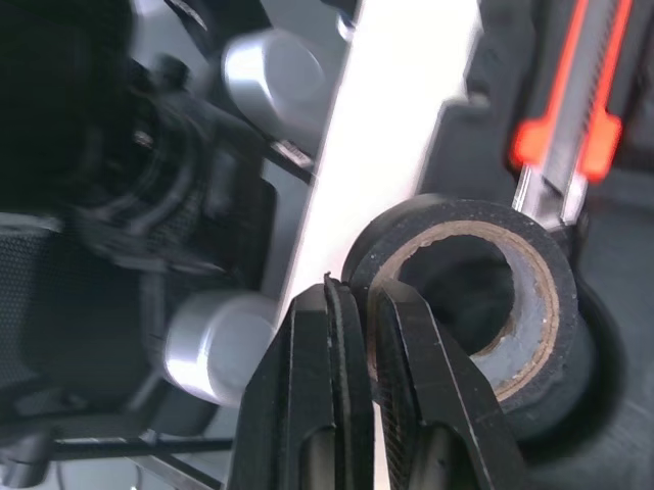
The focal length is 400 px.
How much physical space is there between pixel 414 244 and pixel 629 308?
6.1cm

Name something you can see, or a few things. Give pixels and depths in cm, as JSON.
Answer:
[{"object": "tape roll", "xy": [569, 316], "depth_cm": 9.9}]

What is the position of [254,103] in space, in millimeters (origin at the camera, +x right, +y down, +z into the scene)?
(-57, -118, 330)

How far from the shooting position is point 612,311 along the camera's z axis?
0.10 metres

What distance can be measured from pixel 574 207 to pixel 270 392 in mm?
100

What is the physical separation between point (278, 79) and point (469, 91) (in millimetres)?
222

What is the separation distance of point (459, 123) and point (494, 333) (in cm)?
7.1

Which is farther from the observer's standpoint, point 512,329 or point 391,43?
point 391,43

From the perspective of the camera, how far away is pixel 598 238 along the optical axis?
109mm

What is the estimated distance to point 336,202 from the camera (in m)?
0.17

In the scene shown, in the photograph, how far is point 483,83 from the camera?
0.13 meters

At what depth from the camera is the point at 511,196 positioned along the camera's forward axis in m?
0.12

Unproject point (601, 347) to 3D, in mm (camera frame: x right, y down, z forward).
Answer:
(72, 27, 101)

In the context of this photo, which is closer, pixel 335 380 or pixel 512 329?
pixel 335 380

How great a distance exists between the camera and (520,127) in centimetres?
12.5

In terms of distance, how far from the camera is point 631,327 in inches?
3.89

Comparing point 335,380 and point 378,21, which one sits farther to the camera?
point 378,21

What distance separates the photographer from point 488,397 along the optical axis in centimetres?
6.3
